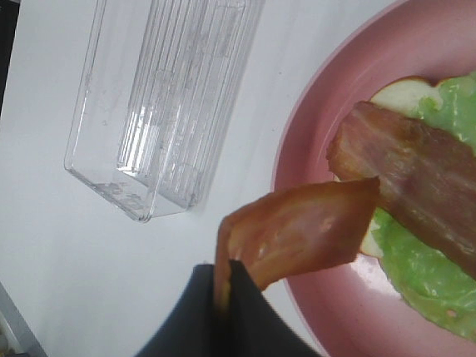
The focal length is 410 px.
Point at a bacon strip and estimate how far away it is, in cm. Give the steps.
Location: (426, 170)
Edges: (396, 218), (454, 138)
Apparent span = sqrt((454 - 396)^2 + (218 - 138)^2) = 99 px
True span: about 4.3 cm
Depth = focal length * true span / apparent span = 410 * 4.3 / 99 = 17.8 cm
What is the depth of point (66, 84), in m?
0.490
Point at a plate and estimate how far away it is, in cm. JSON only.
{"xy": [376, 339], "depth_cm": 21.9}
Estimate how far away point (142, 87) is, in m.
0.386
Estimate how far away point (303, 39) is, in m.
0.272
